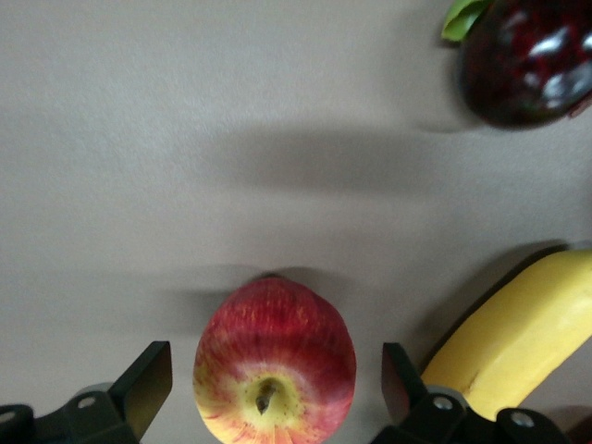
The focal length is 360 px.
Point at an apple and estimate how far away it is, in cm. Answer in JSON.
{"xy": [275, 363], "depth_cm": 13.6}
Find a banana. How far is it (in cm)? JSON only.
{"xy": [517, 346], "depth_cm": 16.8}
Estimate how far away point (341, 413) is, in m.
0.146
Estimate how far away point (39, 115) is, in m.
0.176
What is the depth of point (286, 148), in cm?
18.1
